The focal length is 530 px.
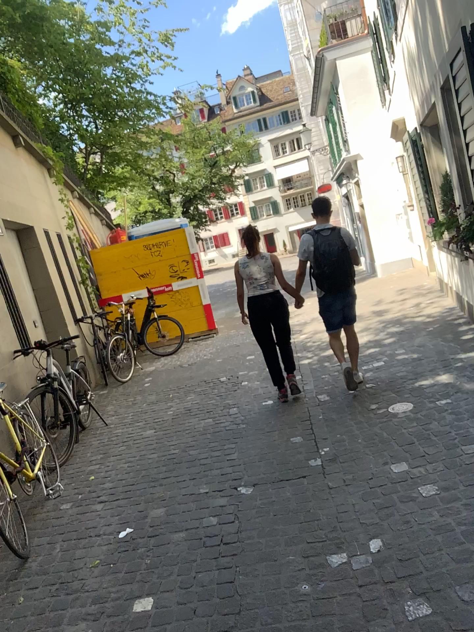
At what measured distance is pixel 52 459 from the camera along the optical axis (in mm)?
4520

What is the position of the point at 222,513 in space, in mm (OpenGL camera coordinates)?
(-91, -1158, -3080)

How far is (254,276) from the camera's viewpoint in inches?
190

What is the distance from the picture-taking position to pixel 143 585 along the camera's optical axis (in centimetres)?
252

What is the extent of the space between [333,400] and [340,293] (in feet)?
3.08

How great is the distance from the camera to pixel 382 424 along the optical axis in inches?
152

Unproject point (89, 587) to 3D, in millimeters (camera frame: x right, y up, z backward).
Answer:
(-731, -1341, -2600)

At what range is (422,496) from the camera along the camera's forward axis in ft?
9.05

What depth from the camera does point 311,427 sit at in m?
4.20

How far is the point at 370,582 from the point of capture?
7.31ft

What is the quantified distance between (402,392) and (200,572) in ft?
8.10

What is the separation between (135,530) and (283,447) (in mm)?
1288

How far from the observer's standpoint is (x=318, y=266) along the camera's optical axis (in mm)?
4555

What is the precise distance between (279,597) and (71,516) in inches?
69.8

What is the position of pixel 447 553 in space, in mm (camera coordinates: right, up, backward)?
(894, -1022, -2268)

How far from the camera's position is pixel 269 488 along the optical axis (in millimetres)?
3291
